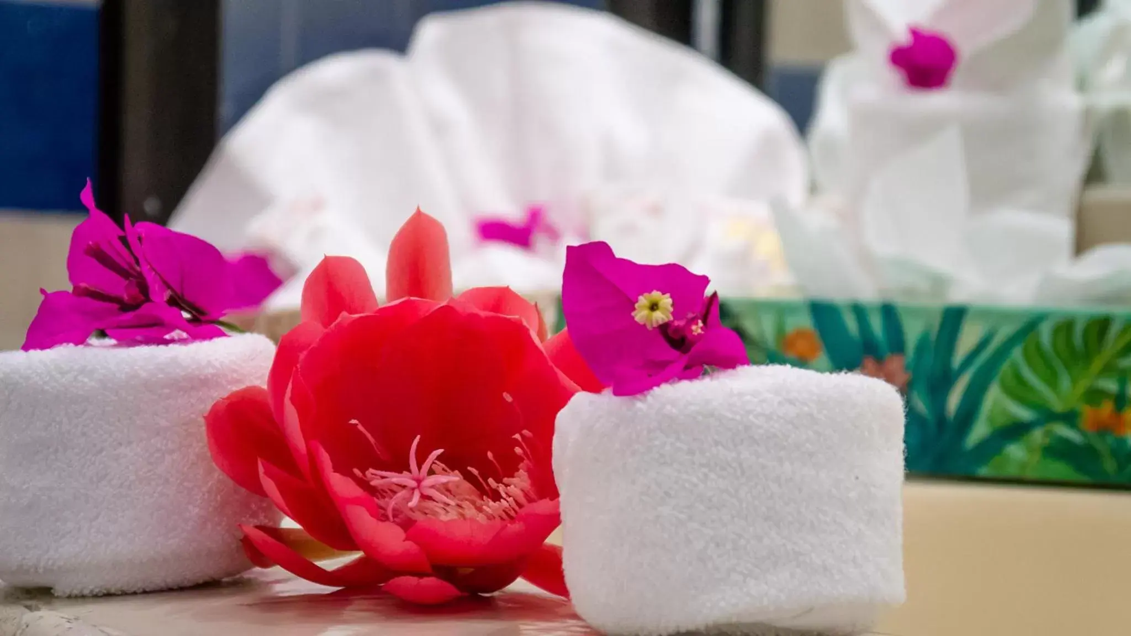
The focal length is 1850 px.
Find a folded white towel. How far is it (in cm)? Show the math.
Position in the image: (734, 503)
Edges: (564, 516), (897, 492)
Span in the image = sqrt((897 - 564)^2 + (516 - 492)^2) = 334 px
True span ≈ 8.5 cm
Depth = focal length * true span / span in the image = 1850 * 8.5 / 334 = 47.1 cm
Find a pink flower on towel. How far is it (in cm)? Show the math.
Position in the image: (140, 285)
Edges: (43, 292), (276, 279)
Span in the image = sqrt((276 - 43)^2 + (292 - 279)^2) = 233 px
True span ≈ 7.1 cm
Depth = focal length * true span / span in the image = 1850 * 7.1 / 233 = 56.4 cm
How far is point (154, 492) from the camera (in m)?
0.54
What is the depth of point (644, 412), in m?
0.47
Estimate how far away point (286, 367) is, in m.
0.53
